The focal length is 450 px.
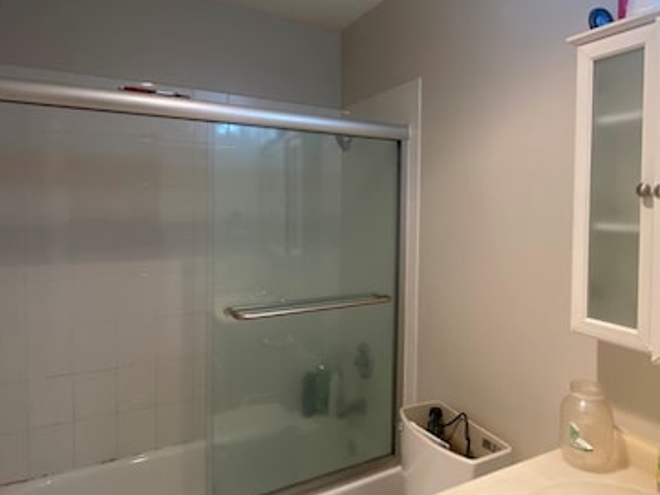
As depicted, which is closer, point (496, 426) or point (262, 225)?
point (496, 426)

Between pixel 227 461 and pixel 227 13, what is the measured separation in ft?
6.24

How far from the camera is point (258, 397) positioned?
188 cm

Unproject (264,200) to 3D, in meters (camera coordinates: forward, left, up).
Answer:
(1.93, 0.24, 0.20)

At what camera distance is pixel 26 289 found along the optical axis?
79.9 inches

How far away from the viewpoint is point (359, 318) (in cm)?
196

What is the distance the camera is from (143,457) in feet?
7.25

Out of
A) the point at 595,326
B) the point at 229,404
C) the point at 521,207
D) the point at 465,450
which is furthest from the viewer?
the point at 229,404

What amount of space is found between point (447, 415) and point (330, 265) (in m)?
0.76

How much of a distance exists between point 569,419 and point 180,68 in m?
2.05

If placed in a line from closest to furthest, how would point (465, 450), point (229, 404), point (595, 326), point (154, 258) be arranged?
point (595, 326)
point (465, 450)
point (229, 404)
point (154, 258)

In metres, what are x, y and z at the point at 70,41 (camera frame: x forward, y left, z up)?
(2.00, 1.00, 0.84)

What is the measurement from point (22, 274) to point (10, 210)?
0.25 m

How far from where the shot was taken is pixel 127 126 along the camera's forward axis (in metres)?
2.08

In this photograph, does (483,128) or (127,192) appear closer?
(483,128)

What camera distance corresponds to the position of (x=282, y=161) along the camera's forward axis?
6.24ft

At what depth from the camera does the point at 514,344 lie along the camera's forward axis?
1.34 metres

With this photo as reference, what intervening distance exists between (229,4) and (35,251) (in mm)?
1323

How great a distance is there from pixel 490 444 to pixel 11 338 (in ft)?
6.02

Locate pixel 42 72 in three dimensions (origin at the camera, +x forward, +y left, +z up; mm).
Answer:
(1980, 1083, 698)

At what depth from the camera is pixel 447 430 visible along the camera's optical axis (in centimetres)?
163

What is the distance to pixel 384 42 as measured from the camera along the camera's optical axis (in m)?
1.98

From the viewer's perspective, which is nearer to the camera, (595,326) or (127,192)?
(595,326)
